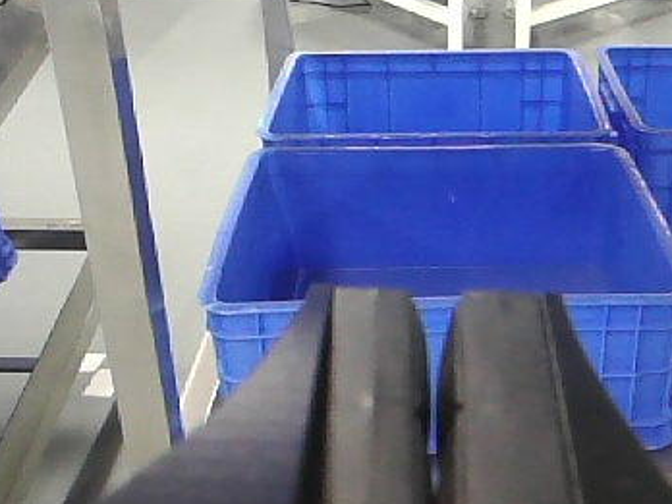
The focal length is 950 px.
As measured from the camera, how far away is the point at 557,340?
10.0 centimetres

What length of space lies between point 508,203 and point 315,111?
1.325 feet

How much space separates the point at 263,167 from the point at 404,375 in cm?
95.7

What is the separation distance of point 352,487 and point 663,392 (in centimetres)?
82.2

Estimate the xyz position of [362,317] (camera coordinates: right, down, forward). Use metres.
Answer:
(0.003, 0.007, 0.108)

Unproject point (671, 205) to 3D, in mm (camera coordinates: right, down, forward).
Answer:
(399, -54, 1122)

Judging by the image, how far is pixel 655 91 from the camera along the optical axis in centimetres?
132.2

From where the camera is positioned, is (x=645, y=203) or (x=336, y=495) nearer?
(x=336, y=495)

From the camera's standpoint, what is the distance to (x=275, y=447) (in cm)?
8.2

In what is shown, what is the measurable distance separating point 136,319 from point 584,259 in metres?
0.581

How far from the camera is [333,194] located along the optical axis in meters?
1.082

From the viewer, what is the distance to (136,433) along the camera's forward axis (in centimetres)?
78.5

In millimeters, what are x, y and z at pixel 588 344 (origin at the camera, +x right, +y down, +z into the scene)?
(214, 79, 818)

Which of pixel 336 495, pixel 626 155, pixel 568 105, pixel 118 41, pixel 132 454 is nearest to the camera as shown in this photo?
pixel 336 495

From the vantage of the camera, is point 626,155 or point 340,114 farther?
point 340,114

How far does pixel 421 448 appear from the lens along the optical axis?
9.1 centimetres

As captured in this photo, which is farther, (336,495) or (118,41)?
(118,41)

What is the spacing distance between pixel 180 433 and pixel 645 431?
40.2cm

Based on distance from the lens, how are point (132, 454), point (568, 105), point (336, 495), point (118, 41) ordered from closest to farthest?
1. point (336, 495)
2. point (118, 41)
3. point (132, 454)
4. point (568, 105)

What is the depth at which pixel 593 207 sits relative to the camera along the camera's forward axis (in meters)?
1.086

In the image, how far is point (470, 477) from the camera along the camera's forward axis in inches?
3.19

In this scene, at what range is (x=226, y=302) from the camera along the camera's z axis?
809mm

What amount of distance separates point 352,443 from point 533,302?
0.029 m
